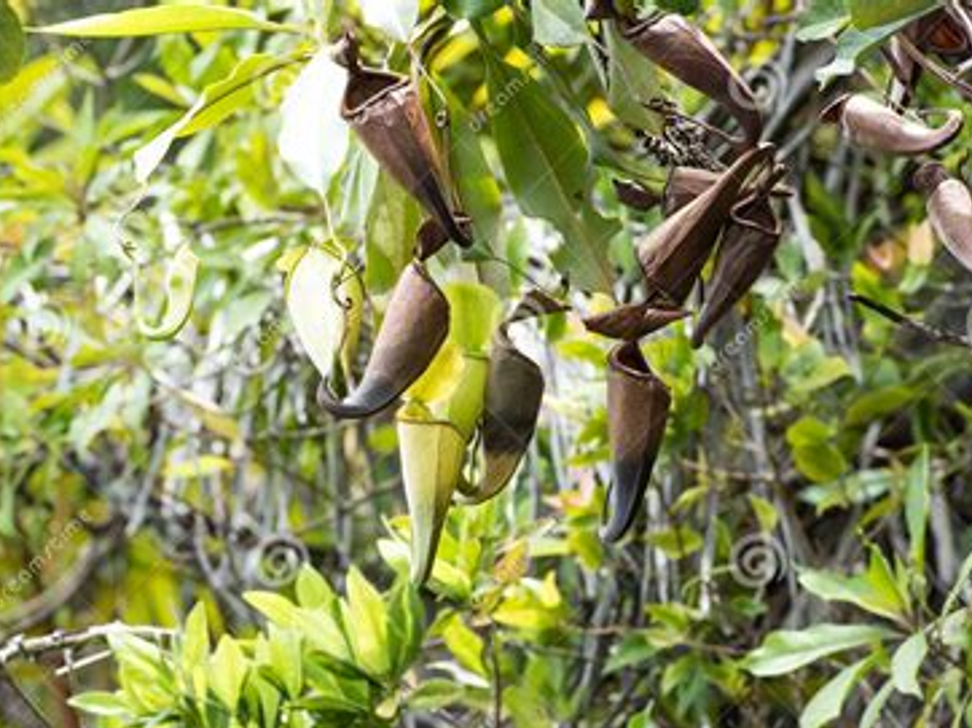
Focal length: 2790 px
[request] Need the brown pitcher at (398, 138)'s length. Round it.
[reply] 13 centimeters.
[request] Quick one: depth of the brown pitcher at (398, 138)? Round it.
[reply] 154 centimeters.
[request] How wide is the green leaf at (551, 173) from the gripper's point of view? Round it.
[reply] 5 centimeters.
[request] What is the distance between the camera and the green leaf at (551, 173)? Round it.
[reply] 175 centimeters.
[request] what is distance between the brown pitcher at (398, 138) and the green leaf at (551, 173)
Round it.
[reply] 24 centimeters.
